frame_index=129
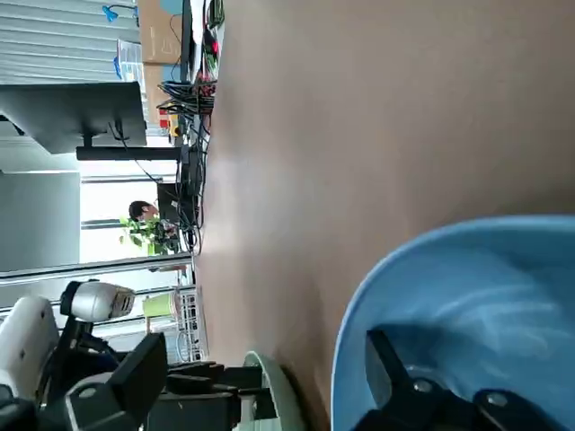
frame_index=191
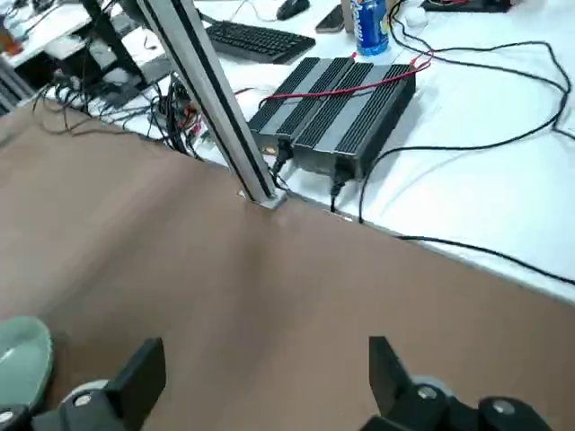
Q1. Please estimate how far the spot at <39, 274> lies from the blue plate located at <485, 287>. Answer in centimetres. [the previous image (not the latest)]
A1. About 157.9 centimeters

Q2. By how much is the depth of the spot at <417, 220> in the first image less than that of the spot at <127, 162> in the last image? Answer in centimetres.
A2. 62.6 centimeters

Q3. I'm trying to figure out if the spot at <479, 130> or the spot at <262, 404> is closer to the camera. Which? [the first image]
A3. The spot at <479, 130>

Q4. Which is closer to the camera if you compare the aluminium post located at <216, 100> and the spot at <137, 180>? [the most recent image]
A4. The aluminium post located at <216, 100>

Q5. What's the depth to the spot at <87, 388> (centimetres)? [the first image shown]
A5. About 9.9 centimeters

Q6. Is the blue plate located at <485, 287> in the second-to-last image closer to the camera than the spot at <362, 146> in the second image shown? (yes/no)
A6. Yes

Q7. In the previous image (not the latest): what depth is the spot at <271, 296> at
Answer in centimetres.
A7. About 35.5 centimeters

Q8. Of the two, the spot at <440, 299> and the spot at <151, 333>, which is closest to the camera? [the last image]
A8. The spot at <440, 299>

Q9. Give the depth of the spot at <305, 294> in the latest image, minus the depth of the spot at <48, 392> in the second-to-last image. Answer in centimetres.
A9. 18.8 centimeters

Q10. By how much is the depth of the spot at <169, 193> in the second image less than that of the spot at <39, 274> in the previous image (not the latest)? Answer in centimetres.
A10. 65.5 centimeters

